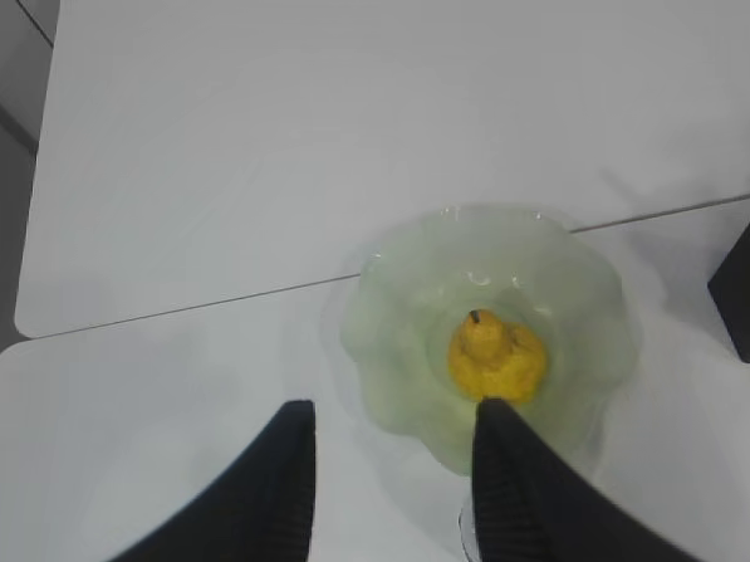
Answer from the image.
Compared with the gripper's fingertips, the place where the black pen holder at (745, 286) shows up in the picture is higher.
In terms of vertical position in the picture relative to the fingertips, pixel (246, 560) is further down.
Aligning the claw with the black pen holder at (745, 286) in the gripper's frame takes 26 cm to the right and 9 cm down.
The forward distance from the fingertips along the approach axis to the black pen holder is 32 cm.
